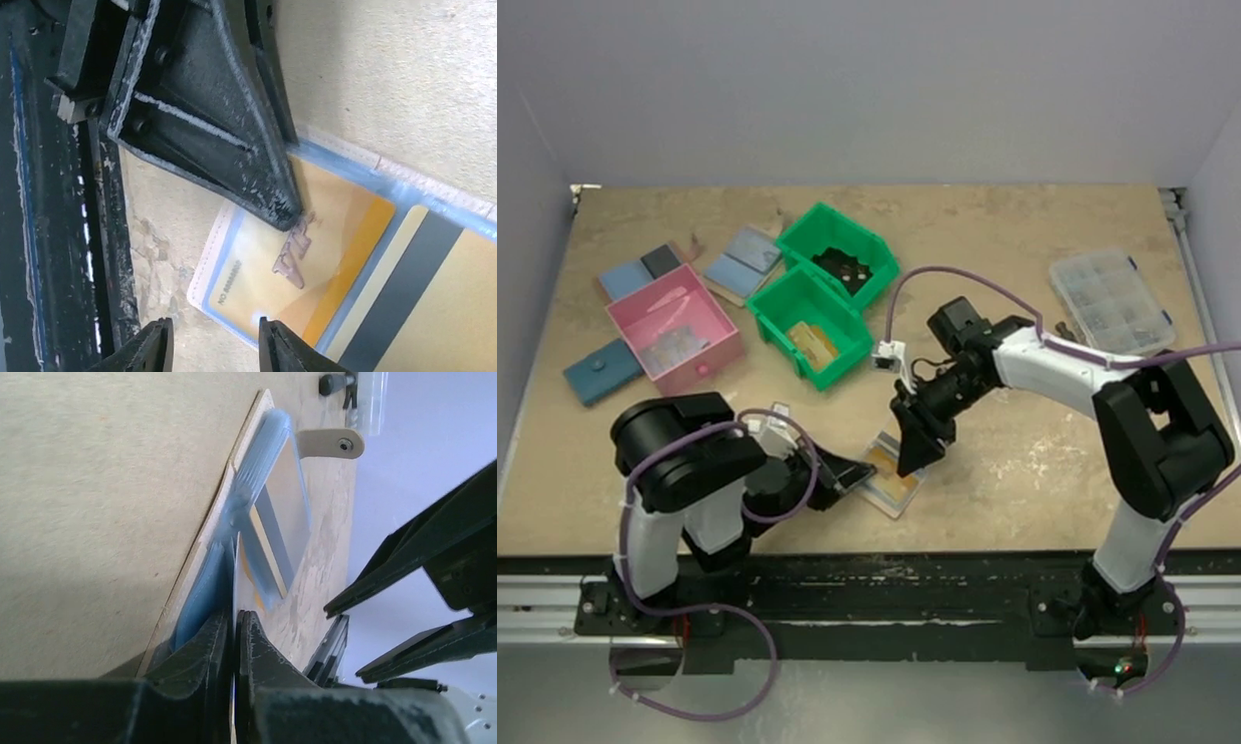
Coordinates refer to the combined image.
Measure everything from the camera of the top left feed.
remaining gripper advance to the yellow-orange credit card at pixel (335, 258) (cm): 4.5
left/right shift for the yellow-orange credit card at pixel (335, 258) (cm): right: 5.2
